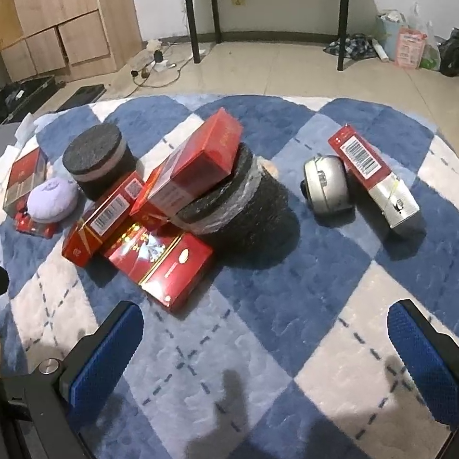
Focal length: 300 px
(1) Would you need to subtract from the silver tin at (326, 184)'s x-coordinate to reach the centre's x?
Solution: Yes.
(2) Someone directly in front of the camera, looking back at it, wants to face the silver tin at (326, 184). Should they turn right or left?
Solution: Left.
